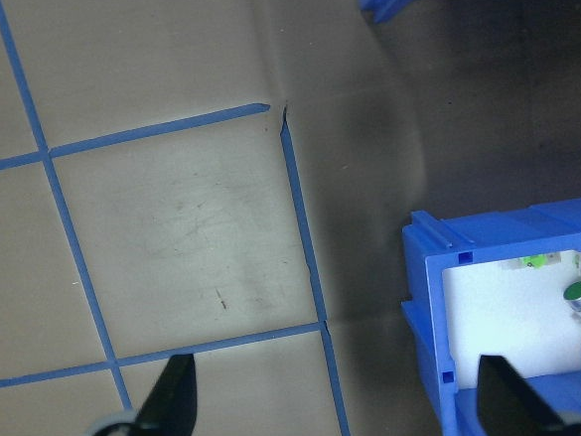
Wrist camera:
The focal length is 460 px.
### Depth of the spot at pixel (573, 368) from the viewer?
Approximately 47.1 centimetres

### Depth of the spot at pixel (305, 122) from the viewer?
Approximately 44.6 centimetres

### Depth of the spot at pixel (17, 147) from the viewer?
Approximately 45.8 centimetres

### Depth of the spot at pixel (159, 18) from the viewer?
Approximately 42.7 centimetres

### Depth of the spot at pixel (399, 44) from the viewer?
Approximately 42.8 centimetres

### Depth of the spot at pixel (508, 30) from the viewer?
Approximately 42.3 centimetres

